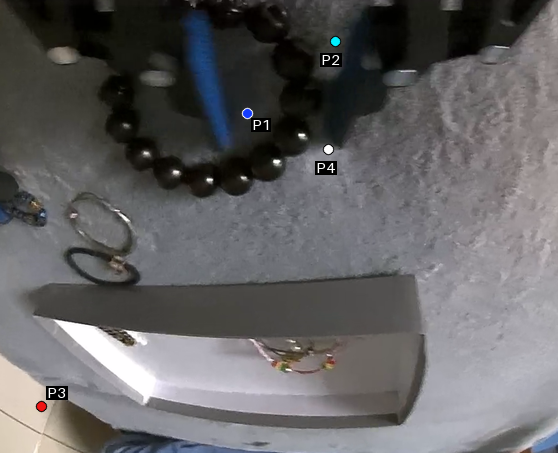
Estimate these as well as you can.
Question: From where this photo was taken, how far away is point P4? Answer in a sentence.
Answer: Point P4 sits 12.1 centimetres from the camera.

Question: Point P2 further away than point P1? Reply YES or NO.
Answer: NO.

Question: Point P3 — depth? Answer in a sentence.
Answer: The camera is separated from point P3 by 104.2 centimetres.

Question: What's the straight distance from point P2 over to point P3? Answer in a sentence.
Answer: A string stretched from point P2 to point P3 would measure 173.3 centimetres.

